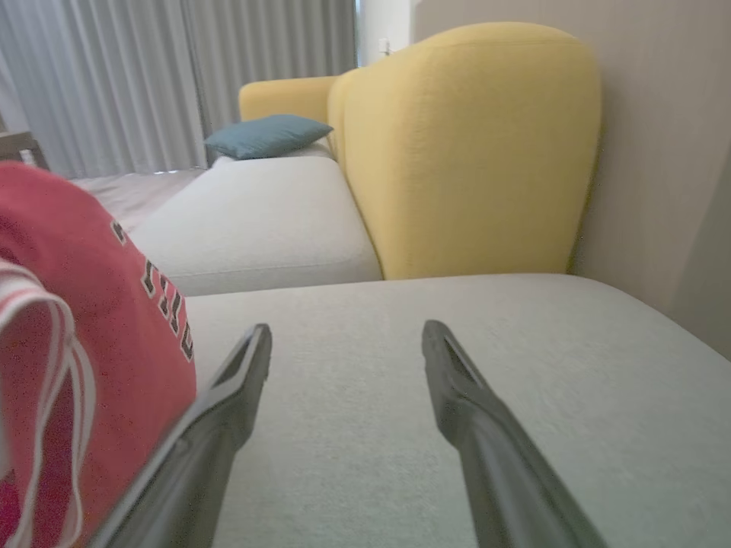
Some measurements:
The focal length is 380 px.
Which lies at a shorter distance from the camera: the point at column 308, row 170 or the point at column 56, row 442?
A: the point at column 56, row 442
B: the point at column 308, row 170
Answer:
A
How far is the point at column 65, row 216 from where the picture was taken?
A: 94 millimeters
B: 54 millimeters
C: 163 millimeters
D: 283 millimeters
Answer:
C
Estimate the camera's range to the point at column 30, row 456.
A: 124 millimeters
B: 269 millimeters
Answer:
A
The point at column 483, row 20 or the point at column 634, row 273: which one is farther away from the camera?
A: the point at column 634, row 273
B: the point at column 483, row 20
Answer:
B
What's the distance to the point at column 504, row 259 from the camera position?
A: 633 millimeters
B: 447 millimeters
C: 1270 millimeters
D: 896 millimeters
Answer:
A
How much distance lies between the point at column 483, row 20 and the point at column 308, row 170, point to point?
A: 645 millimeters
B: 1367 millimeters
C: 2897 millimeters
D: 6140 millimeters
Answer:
A
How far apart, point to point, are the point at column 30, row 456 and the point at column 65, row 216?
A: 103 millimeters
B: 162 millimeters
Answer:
A
